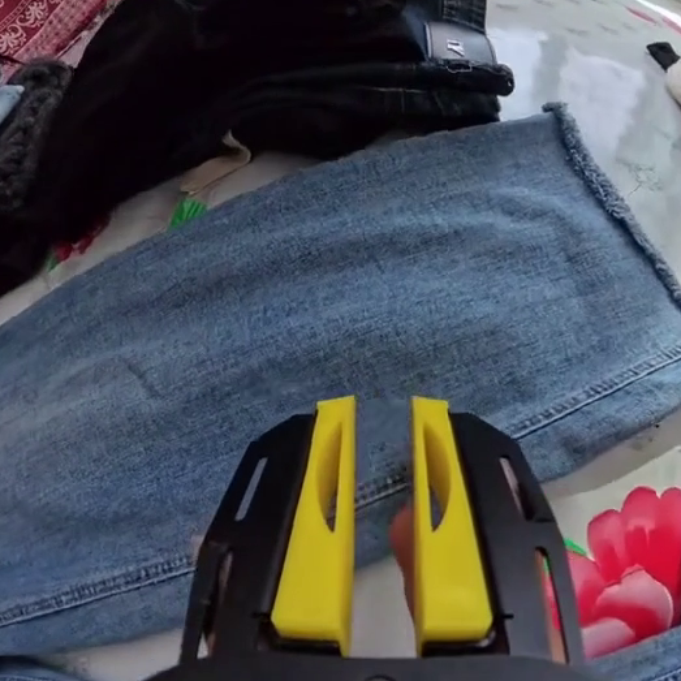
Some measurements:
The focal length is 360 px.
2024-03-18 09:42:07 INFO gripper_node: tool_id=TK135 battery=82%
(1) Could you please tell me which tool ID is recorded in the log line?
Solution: The recorded tool ID is TK135.
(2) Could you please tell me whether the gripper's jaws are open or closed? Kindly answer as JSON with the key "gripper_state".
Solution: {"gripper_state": "open"}
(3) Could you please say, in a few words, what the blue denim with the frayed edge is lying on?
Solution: A pale surface with a floral pattern.
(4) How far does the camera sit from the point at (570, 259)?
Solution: approximately 8.3 inches
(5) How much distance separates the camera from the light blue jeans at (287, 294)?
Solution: approximately 8.5 inches
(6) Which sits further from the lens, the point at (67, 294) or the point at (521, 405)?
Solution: the point at (67, 294)
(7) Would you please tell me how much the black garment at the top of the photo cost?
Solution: I'm sorry, but the photo doesn't show what the black garment cost.
